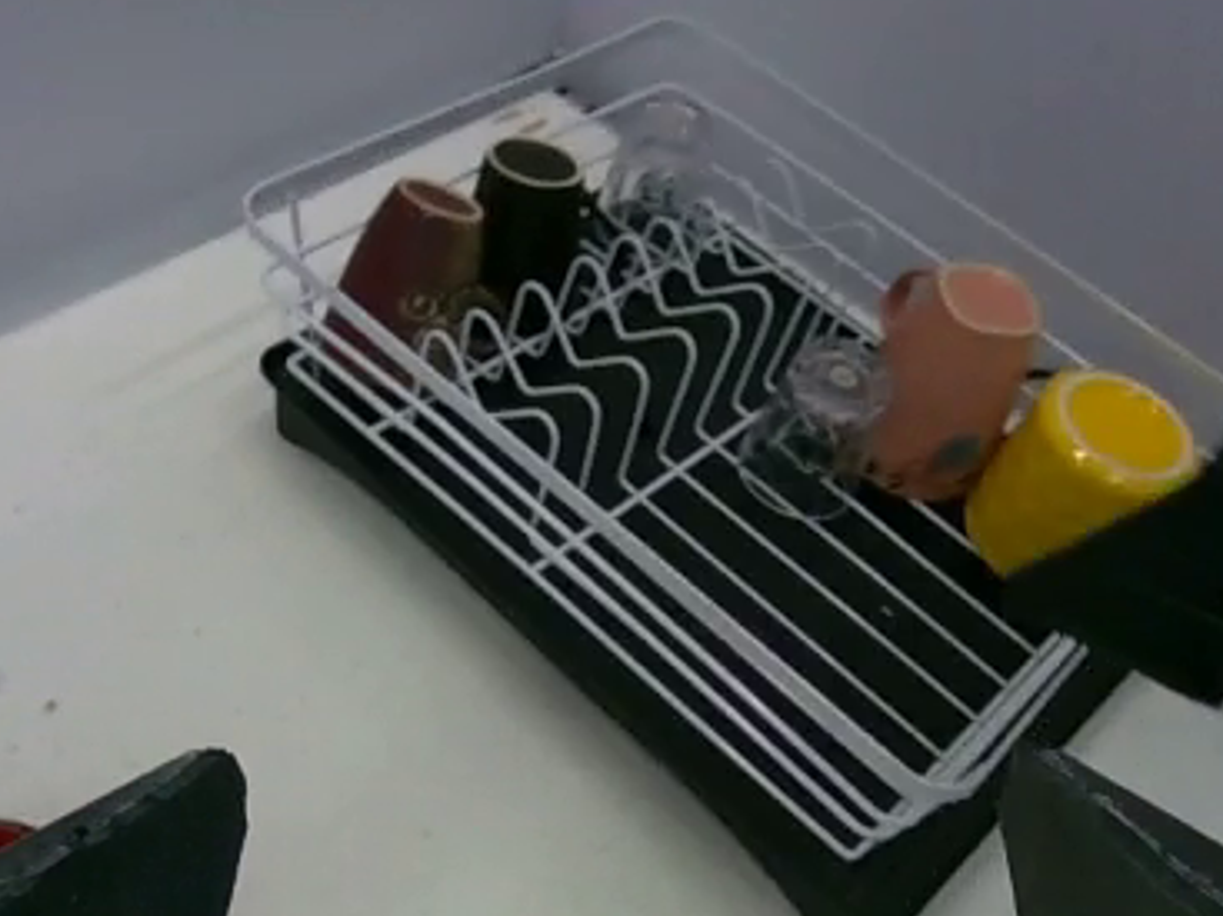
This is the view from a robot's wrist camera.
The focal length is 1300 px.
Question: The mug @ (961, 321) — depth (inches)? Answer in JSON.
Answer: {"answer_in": 23.6}

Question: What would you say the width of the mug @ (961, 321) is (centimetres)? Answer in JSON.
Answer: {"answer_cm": 6.0}

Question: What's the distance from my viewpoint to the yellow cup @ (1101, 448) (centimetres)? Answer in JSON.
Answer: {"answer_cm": 59.9}

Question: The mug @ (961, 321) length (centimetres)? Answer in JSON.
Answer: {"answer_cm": 11.7}

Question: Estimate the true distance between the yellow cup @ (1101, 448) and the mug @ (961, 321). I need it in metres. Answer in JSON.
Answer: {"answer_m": 0.087}

